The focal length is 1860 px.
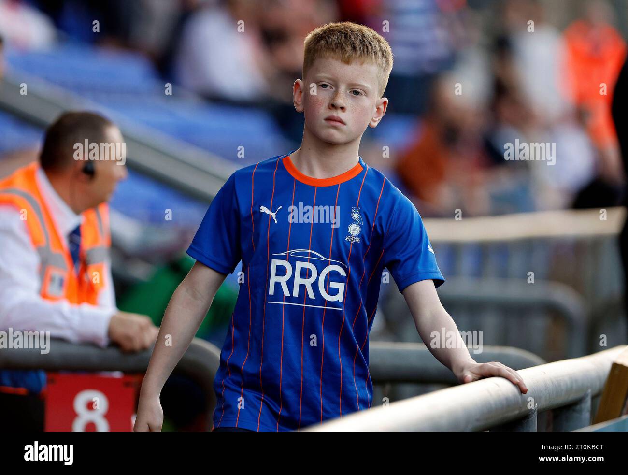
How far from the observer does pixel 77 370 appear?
507 centimetres

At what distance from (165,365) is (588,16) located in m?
15.7

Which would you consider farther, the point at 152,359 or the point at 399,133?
the point at 399,133

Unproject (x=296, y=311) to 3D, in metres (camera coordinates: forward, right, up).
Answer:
(4.23, -0.04, -0.17)

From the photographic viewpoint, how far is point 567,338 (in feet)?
36.8

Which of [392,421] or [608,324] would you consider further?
[608,324]

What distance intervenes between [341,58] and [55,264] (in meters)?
2.27

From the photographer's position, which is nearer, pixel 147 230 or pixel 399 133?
pixel 147 230

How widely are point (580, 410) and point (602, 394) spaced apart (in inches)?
4.3

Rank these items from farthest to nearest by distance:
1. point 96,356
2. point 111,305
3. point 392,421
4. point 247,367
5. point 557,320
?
point 557,320
point 111,305
point 96,356
point 247,367
point 392,421

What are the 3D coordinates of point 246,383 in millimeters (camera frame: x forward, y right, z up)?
(4262, -156, -336)

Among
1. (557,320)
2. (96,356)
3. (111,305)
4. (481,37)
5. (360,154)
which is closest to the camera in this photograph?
(96,356)

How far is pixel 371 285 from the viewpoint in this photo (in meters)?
4.44

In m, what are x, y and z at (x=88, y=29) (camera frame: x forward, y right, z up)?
(13.52, -1.64, 1.51)

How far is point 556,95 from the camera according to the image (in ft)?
62.0

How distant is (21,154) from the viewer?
9687 mm

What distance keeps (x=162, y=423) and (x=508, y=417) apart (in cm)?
113

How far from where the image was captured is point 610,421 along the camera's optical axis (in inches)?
156

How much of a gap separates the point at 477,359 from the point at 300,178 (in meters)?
1.32

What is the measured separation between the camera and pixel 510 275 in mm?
11883

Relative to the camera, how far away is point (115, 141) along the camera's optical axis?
6617 millimetres

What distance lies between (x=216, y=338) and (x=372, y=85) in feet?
12.2

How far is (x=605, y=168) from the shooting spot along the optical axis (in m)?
17.9
